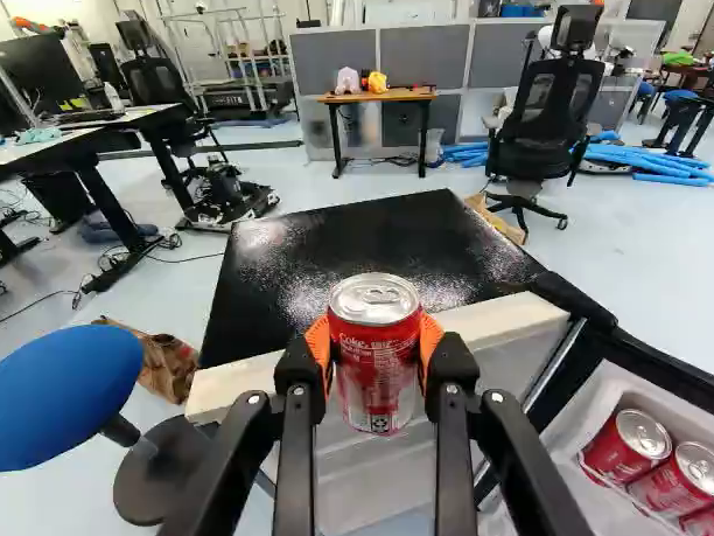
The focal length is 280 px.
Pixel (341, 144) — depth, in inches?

The depth is 125.9 in.

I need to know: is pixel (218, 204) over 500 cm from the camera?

Nope

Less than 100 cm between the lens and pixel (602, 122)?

Nope

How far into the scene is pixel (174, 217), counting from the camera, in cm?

244.8 cm, roughly.

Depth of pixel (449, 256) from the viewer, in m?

Around 0.429 m.

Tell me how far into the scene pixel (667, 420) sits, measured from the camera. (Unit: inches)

Close to 10.6 in.

